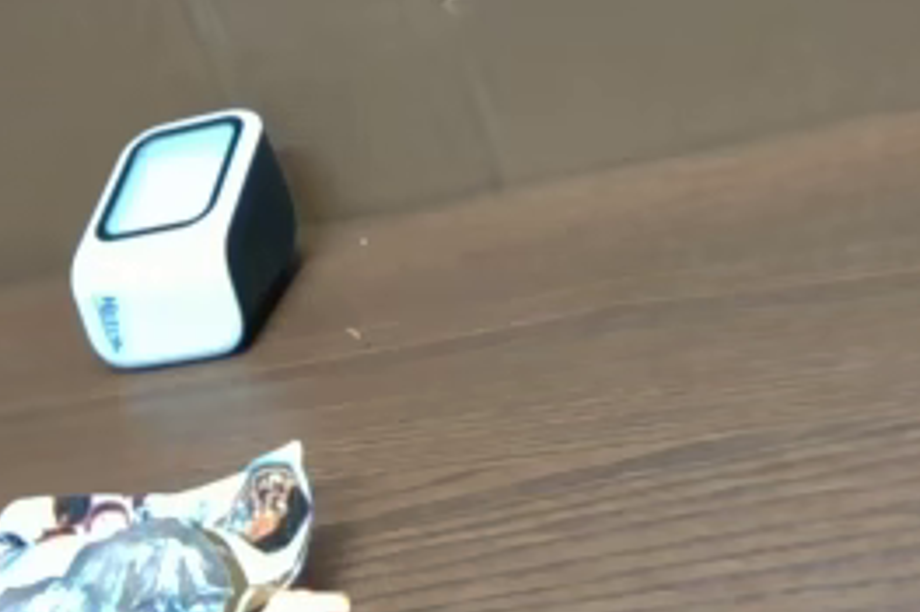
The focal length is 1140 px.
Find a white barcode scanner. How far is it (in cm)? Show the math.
Position in the image: (187, 257)
Endpoints: (70, 270), (294, 214)
Apparent span = √((294 − 70)² + (270 − 214)²) = 231 px
Physical span ≈ 12.3 cm
Distance from the camera = focal length × physical span / apparent span = 1140 × 12.3 / 231 = 60.7 cm
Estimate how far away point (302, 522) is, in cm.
38.7
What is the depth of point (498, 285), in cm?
55.8
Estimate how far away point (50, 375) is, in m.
0.61
